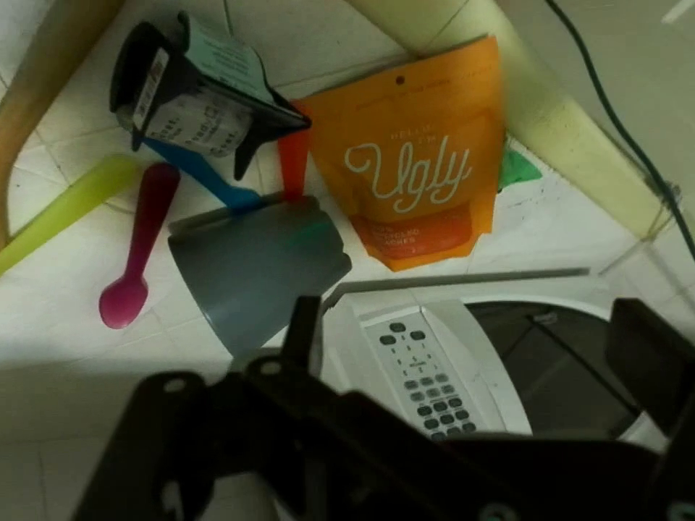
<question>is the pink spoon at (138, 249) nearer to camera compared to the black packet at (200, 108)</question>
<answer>No</answer>
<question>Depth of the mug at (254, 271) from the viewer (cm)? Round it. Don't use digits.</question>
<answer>Thirty-three centimetres</answer>
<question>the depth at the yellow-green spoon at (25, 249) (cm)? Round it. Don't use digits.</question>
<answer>Thirty-one centimetres</answer>
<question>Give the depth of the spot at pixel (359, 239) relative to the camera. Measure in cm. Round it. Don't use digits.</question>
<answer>Forty-seven centimetres</answer>
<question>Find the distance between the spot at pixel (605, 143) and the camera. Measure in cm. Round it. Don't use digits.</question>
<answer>Fifty centimetres</answer>
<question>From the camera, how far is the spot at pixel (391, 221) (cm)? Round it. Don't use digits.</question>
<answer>Forty centimetres</answer>
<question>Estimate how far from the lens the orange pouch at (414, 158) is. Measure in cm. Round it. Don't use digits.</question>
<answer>Thirty-seven centimetres</answer>
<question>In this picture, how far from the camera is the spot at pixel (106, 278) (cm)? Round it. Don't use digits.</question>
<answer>Thirty-seven centimetres</answer>
